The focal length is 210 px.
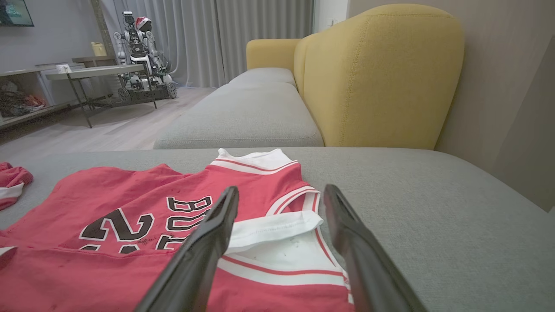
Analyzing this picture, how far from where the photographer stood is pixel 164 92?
2818mm

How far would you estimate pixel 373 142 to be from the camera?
61.2 cm

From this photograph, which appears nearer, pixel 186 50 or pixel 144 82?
pixel 144 82

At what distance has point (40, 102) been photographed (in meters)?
1.914

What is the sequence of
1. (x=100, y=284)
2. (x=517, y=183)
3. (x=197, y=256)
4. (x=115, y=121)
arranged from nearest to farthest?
(x=197, y=256) < (x=100, y=284) < (x=517, y=183) < (x=115, y=121)

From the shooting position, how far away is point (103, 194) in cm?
31.9

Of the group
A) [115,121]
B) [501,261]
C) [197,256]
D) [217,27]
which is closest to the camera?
[197,256]

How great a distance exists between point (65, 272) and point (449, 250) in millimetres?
402

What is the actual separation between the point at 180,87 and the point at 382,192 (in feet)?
13.710

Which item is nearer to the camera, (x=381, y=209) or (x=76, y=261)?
(x=76, y=261)

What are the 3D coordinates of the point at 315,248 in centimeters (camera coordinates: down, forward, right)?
(8.0, 22.8, 4.0)

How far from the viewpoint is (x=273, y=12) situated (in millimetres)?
3171

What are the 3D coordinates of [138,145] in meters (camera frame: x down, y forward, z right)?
(-0.200, 1.495, -0.977)

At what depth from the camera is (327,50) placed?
0.748 m

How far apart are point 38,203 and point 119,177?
0.124 meters

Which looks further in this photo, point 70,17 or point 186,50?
point 186,50

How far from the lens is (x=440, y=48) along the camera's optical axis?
0.492 metres

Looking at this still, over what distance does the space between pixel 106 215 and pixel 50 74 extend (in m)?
2.399

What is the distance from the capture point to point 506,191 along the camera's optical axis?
35.0 cm

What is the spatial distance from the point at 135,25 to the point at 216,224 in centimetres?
332.7

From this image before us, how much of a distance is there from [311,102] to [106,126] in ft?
6.233

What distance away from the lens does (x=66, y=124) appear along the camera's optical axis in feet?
6.516

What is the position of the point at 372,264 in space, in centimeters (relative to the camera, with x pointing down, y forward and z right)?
(2.8, 6.6, 2.9)
